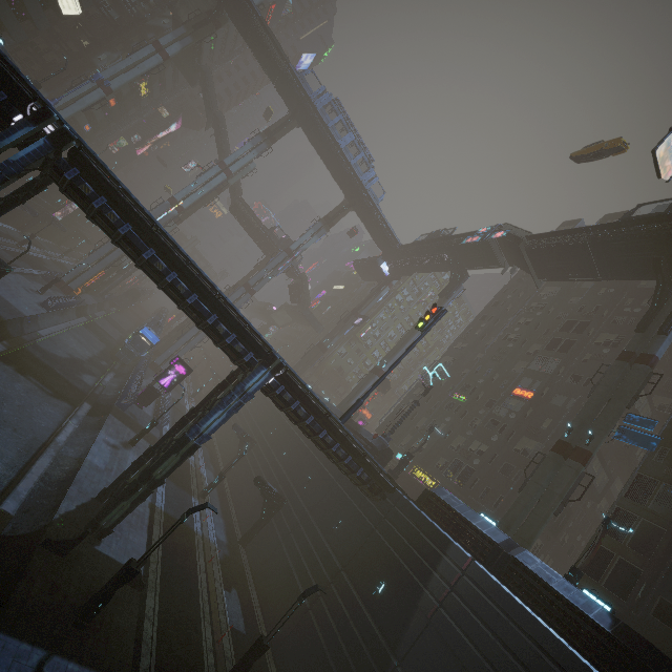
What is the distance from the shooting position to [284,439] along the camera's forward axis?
37.3 meters

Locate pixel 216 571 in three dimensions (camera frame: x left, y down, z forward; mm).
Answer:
(7775, 15380, 21922)

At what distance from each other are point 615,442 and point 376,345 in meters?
48.1

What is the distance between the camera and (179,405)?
4606 cm

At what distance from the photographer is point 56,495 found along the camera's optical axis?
16719 mm

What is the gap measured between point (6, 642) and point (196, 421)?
931 cm

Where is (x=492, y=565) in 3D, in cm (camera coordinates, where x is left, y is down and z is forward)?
(-791, 1157, 1694)

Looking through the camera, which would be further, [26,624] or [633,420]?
[633,420]

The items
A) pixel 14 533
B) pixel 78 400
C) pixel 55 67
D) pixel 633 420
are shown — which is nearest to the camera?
pixel 14 533

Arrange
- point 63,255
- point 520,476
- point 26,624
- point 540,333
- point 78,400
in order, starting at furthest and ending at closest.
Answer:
point 63,255
point 540,333
point 520,476
point 78,400
point 26,624

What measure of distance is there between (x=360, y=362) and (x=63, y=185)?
66595mm

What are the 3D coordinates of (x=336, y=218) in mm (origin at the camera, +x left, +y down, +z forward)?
(-91, -20264, 58156)

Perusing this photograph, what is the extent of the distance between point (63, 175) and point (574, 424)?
1270 inches

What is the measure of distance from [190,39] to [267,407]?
169ft

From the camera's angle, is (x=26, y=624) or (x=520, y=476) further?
(x=520, y=476)

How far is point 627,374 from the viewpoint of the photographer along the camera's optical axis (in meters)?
24.1

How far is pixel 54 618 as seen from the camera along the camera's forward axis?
38.2 ft

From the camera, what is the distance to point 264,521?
93.1 ft

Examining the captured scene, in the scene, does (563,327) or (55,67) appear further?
(55,67)

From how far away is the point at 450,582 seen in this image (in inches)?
670

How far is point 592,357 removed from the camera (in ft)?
113

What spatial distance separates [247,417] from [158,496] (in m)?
23.7

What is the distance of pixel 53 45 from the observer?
161ft
